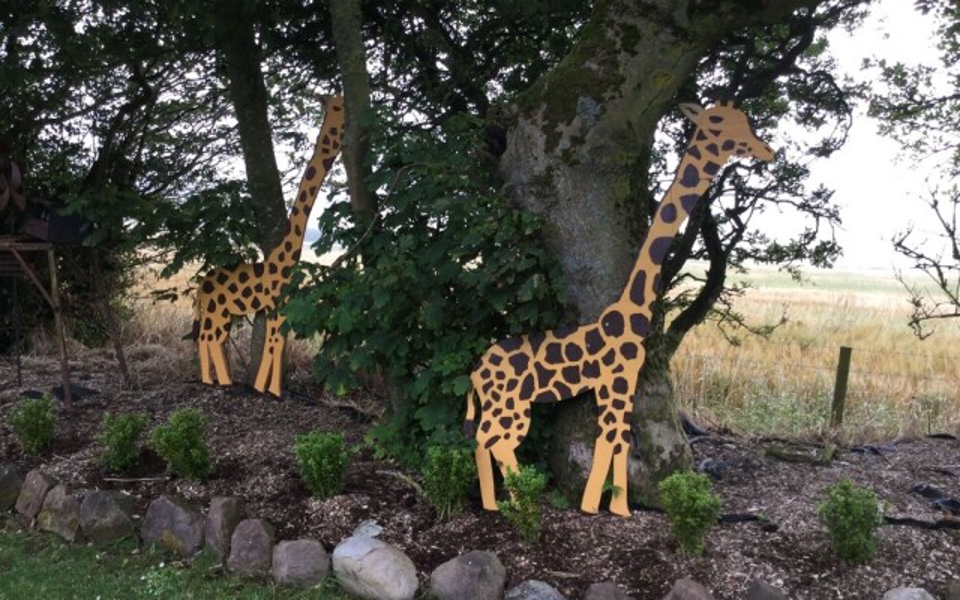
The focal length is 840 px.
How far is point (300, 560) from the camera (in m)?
4.105
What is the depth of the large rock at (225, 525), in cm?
440.6
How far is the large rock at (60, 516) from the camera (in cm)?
482.0
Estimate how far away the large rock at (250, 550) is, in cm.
426.2
